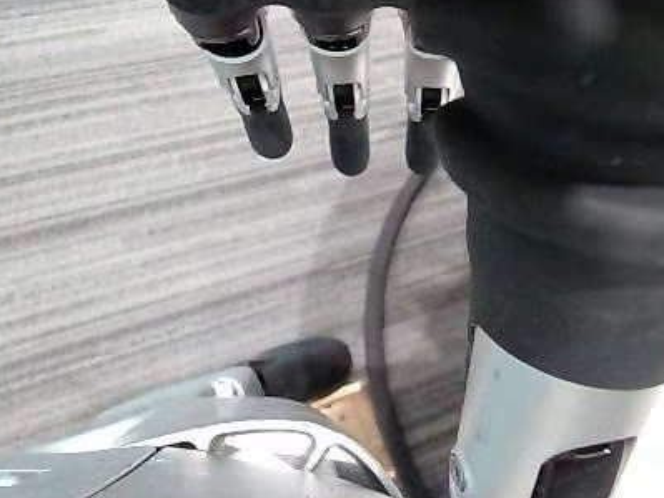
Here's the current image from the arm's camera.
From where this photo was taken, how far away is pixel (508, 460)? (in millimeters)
75 mm
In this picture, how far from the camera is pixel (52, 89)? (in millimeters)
675 mm
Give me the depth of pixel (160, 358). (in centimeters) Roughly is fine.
58 cm
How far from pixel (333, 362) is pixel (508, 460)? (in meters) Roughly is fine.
0.50 m
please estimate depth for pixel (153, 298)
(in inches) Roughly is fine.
23 in
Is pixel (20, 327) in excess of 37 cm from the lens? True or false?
True
